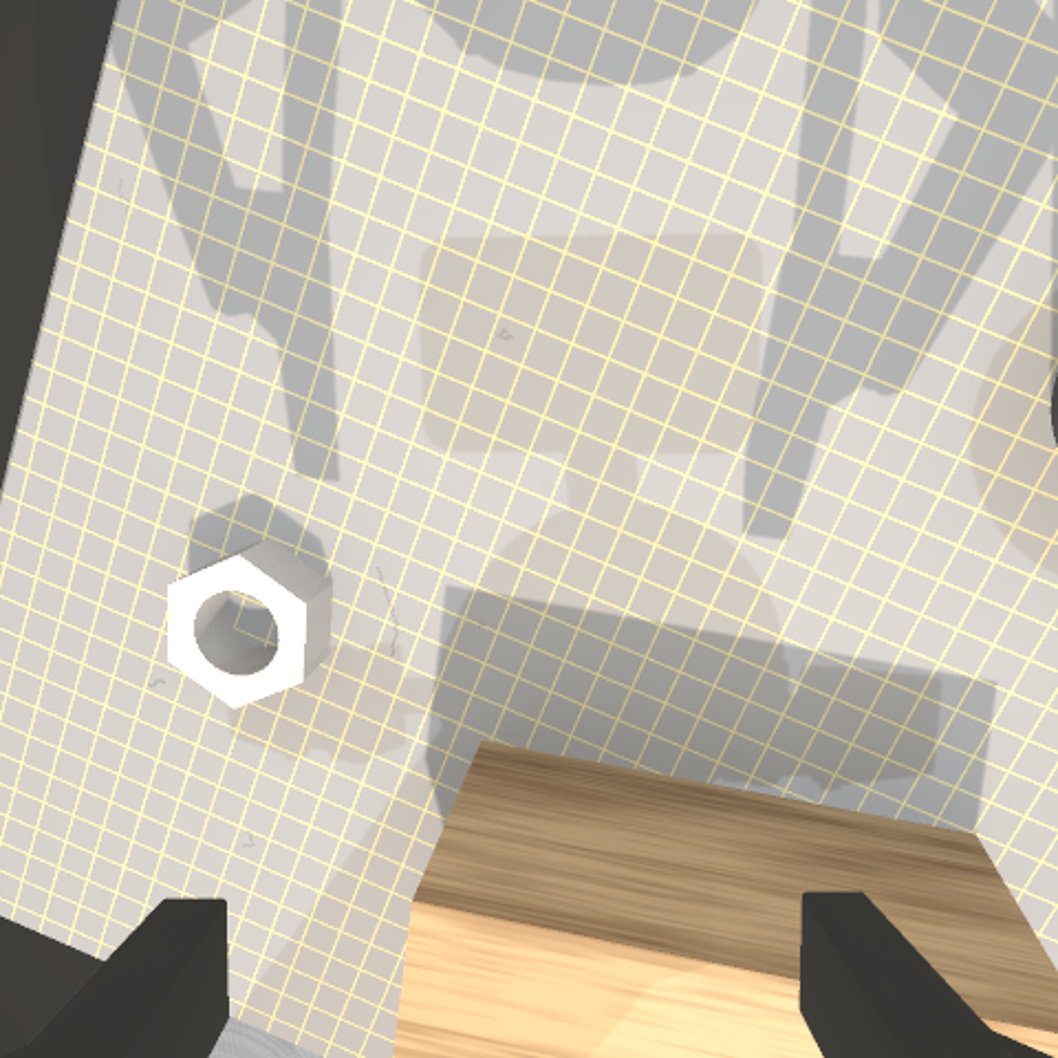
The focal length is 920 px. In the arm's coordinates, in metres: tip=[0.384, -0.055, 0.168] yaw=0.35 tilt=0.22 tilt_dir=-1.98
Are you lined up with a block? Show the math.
Block: pixel (684, 918)
Where the gripper would land: (574, 706)
Offset right in the image ≈ 0.026 m
Offset up in the image ≈ -0.017 m
Image right, in the arm's axes = (cos(yaw), sin(yaw)) = (cos(0.35), sin(0.35)) = (0.939, 0.343)
Image up, in the arm's axes = (-sin(yaw), cos(yaw)) = (-0.343, 0.939)
Move = offset right × image right + offset up × image up = 0.026 × (0.939, 0.343) + (-0.017) × (-0.343, 0.939) = (0.030, -0.007) m
New position = tip + move = (0.384, -0.055) + (0.030, -0.007) = (0.414, -0.062) m
Length of the move = √(0.030² + (-0.007)²) = 0.031 m
Lined up (within 0.02 m)? 0.031 ≥ 0.02, so no
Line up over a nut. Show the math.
Nut: pixel (221, 642)
Where the gripper would land: (574, 706)
Offset right in the image ≈ -0.083 m
Offset up in the image ≈ 0.014 m
Image right, in the arm's axes = (cos(yaw), sin(yaw)) = (cos(0.35), sin(0.35)) = (0.939, 0.343)
Image up, in the arm's axes = (-sin(yaw), cos(yaw)) = (-0.343, 0.939)
Move = offset right × image right + offset up × image up = -0.083 × (0.939, 0.343) + 0.014 × (-0.343, 0.939) = (-0.083, -0.015) m
New position = tip + move = (0.384, -0.055) + (-0.083, -0.015) = (0.301, -0.070) m
Length of the move = √((-0.083)² + (-0.015)²) = 0.084 m
Lined up before the move (within 0.02 m)? 0.084 ≥ 0.02, so no
